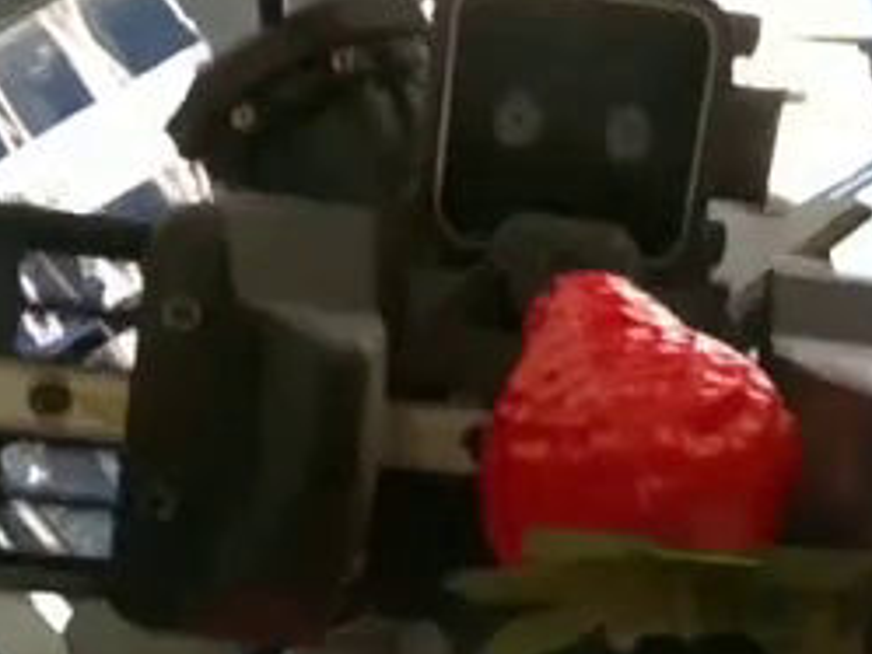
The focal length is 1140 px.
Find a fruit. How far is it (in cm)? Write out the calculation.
Position in the image: (642, 449)
Edge pixels: (491, 422), (781, 405)
Apparent size = sqrt((781 - 491)^2 + (422 - 405)^2) = 290 px
True size ≈ 3.0 cm
Distance = focal length * true size / apparent size = 1140 * 3.0 / 290 = 11.8 cm
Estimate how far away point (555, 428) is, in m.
0.114
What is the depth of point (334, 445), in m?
0.134
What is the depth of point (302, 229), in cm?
15.4
